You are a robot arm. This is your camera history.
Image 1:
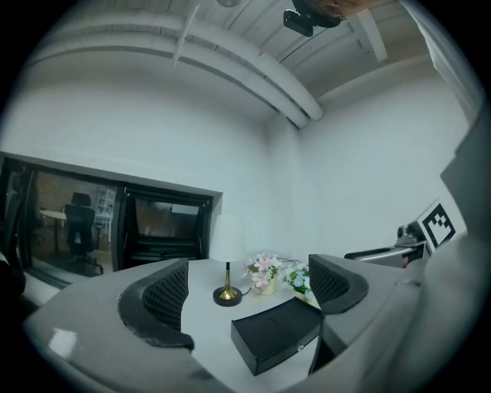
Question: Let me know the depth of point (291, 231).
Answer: About 1048 millimetres.

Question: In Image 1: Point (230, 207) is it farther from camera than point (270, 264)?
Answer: Yes.

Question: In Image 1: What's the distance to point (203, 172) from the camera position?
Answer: About 969 millimetres.

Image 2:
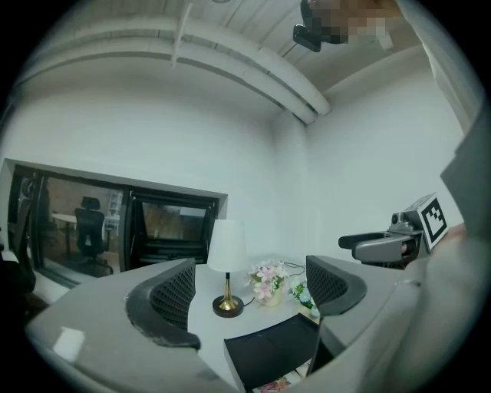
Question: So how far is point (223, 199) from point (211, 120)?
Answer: About 828 millimetres.

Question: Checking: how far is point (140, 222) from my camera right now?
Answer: About 1029 millimetres.

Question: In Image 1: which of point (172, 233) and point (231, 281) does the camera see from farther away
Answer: Point (172, 233).

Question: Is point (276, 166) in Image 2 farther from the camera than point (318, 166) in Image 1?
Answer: Yes.

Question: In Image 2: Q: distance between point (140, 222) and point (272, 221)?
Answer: About 1498 millimetres.

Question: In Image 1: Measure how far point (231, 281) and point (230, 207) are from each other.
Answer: About 641 millimetres.

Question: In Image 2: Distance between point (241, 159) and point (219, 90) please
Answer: About 892 millimetres.

